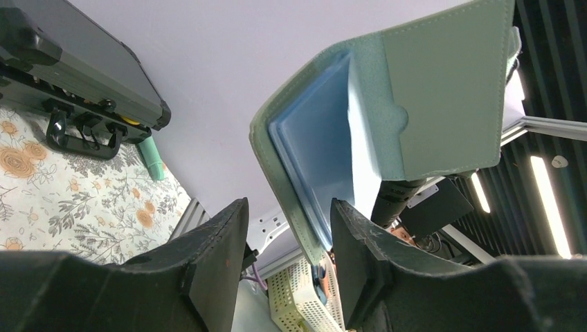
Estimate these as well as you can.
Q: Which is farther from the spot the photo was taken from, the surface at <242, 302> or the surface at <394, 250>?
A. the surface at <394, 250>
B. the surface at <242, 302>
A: B
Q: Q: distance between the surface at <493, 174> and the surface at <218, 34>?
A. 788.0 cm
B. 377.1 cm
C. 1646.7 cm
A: B
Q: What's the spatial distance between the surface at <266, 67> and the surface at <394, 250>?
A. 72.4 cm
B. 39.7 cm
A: A
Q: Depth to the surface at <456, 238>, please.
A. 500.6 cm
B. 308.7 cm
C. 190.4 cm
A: A
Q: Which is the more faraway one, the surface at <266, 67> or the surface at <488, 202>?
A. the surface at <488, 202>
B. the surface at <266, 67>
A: A
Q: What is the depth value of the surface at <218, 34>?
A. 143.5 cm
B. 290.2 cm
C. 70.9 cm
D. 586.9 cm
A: C
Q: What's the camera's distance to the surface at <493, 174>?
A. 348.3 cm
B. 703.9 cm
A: A
